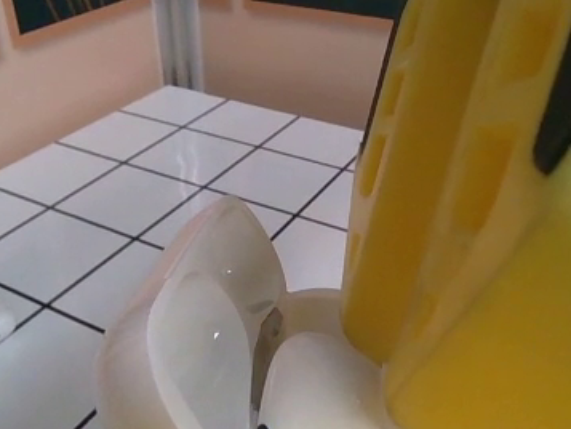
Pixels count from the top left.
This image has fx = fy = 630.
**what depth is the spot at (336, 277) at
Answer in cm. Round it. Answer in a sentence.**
The estimated depth of the spot at (336, 277) from the camera is 49 centimeters.

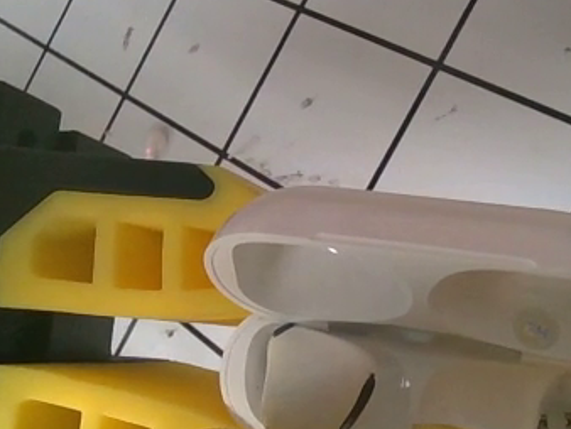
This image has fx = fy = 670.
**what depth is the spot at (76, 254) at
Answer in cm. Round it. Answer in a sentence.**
The estimated depth of the spot at (76, 254) from the camera is 11 centimeters.

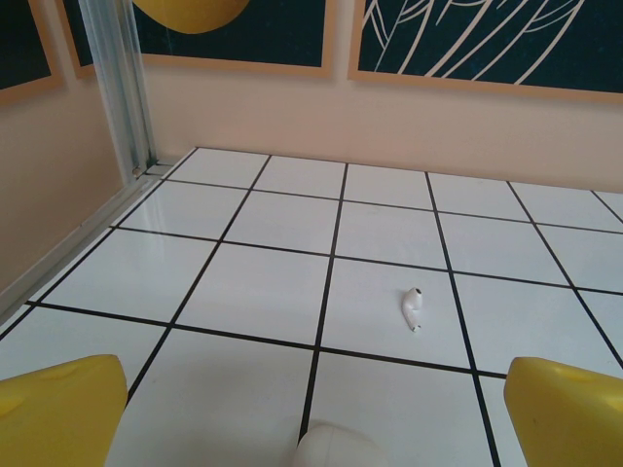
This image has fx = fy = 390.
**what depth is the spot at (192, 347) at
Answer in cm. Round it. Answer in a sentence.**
The estimated depth of the spot at (192, 347) from the camera is 24 centimeters.

